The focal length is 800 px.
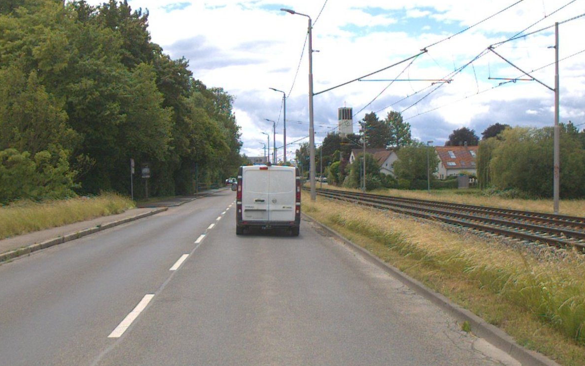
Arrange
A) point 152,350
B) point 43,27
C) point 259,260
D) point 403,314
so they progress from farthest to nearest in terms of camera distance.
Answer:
point 43,27, point 259,260, point 403,314, point 152,350

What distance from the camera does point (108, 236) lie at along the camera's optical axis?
23.7 meters

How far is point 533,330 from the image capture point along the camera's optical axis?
7.70 meters

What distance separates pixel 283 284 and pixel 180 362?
5265 millimetres

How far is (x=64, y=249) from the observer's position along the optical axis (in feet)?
62.5

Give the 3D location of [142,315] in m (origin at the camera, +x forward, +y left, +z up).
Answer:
(9.16, 1.73, -1.45)

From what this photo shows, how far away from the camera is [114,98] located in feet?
177

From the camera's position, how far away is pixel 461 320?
29.7ft

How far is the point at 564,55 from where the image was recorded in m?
37.1

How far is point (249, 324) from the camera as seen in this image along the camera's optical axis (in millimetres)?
8652

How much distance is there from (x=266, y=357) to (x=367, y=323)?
79.8 inches

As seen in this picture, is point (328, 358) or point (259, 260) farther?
point (259, 260)

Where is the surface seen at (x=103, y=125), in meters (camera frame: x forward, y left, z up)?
(51.67, 12.29, 3.58)

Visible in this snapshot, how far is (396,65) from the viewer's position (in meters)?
37.4

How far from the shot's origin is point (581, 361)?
638cm

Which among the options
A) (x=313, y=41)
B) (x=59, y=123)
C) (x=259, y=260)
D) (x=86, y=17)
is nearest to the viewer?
(x=259, y=260)

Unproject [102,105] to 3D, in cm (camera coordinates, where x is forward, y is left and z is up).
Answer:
(5109, 1217, 470)

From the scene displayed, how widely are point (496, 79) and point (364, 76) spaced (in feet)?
20.4

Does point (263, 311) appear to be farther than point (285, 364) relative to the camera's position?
Yes

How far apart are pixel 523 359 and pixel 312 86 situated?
30.8 metres

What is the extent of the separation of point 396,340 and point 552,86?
107ft

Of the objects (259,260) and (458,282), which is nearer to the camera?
(458,282)

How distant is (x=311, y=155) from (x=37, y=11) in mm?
31409
